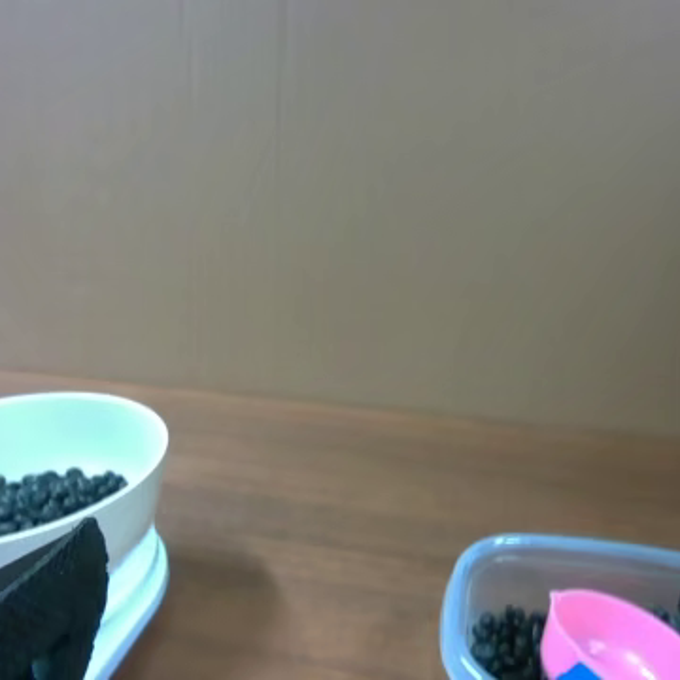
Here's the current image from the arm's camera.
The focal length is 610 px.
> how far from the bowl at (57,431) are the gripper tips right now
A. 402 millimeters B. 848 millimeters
A
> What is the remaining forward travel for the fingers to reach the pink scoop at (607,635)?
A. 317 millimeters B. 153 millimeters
B
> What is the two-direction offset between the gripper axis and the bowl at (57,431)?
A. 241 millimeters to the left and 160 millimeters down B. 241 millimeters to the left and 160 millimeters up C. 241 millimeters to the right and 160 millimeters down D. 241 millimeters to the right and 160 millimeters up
A
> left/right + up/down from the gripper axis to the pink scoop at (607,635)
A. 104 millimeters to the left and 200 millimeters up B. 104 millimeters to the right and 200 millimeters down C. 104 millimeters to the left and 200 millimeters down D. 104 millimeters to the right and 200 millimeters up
B
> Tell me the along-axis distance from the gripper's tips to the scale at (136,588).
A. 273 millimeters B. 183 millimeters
B
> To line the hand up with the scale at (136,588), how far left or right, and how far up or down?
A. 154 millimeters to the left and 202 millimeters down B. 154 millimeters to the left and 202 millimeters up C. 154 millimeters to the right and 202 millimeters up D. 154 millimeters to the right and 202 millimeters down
A
